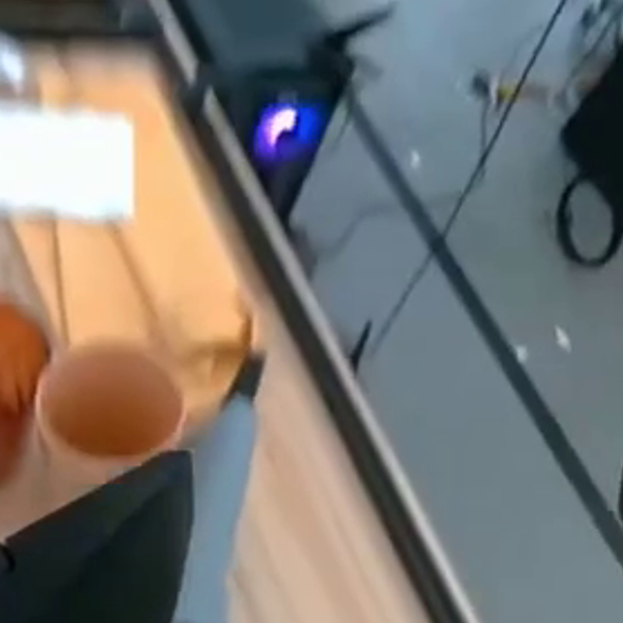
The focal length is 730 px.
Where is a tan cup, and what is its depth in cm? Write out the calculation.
Location: (106, 402)
Edges: (44, 436), (170, 373)
Span in pixels = sqrt((170 - 44)**2 + (436 - 373)**2) = 141 px
True span ~ 7.4 cm
Distance = focal length * true span / span in pixels = 730 * 7.4 / 141 = 38.3 cm
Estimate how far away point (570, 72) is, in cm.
295.1
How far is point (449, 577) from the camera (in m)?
0.592
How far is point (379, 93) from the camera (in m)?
2.387
